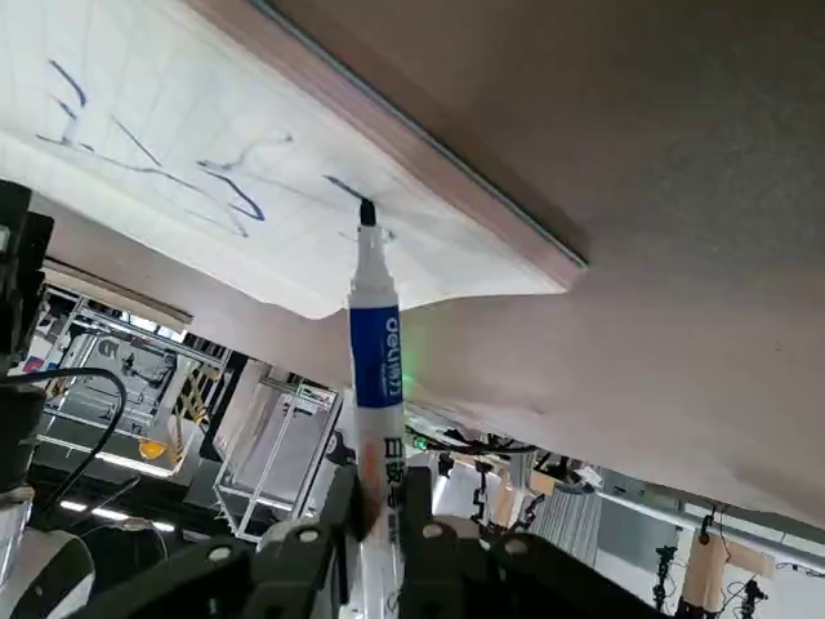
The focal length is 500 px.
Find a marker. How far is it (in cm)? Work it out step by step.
Position in the image: (374, 297)
Opposite edges: (356, 409), (403, 407)
Size in the image = sqrt((403 - 356)^2 + (409 - 407)^2) = 47 px
Actual size: about 1.2 cm
Distance = focal length * actual size / size in the image = 500 * 1.2 / 47 = 12.8 cm
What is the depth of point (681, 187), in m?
0.10
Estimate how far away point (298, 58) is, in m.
0.10
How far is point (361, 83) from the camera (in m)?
0.10
